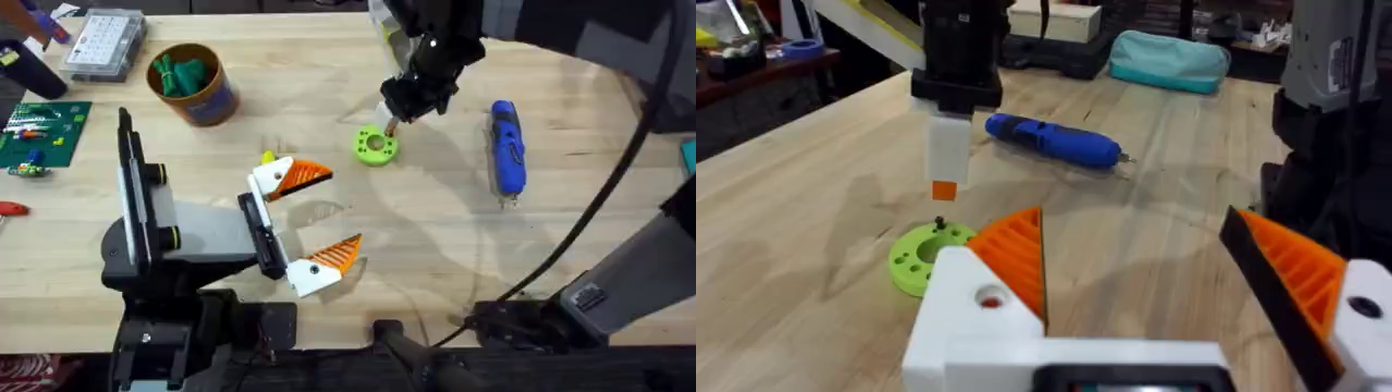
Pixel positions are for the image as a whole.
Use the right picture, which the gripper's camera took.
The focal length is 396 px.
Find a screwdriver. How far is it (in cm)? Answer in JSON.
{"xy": [1055, 139], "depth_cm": 54.2}
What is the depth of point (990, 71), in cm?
30.2
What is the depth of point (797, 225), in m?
0.43
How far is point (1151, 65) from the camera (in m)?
0.80
